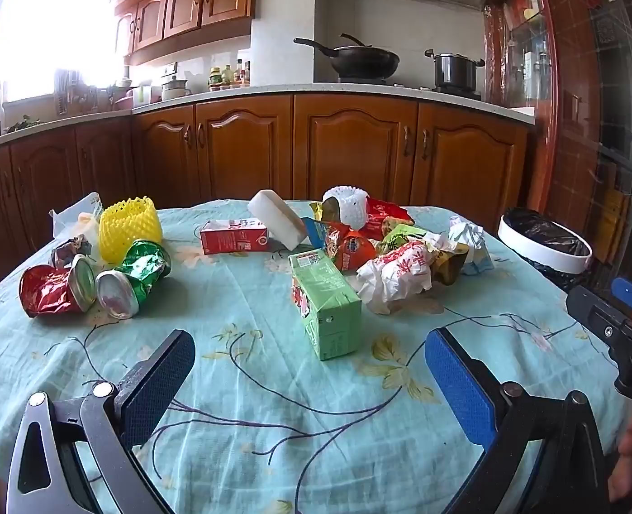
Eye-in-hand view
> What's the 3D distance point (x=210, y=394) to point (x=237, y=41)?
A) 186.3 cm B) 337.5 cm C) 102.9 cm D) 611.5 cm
A) 186.3 cm
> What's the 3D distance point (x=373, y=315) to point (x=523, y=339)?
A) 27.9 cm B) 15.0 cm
B) 15.0 cm
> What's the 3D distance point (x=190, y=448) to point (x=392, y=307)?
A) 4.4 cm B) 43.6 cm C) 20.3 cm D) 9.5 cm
C) 20.3 cm
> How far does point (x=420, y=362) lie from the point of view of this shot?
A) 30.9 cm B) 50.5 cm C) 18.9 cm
C) 18.9 cm
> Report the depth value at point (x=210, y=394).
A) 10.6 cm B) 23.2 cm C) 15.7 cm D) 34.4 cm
C) 15.7 cm
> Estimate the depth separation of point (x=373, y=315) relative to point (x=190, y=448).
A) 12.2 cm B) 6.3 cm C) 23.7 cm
A) 12.2 cm
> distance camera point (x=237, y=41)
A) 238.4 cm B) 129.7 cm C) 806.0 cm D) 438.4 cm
B) 129.7 cm
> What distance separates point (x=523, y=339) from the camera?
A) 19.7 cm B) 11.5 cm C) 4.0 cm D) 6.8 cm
A) 19.7 cm
